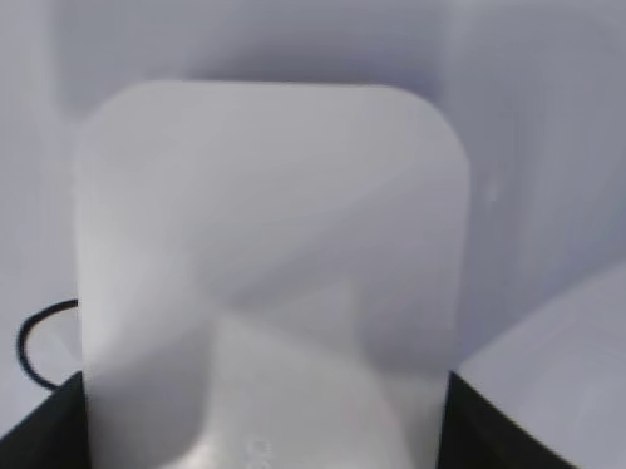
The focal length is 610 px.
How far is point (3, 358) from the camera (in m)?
0.14
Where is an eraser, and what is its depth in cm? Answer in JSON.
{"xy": [269, 326], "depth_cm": 10.2}
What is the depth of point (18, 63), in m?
0.12
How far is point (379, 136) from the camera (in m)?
0.09
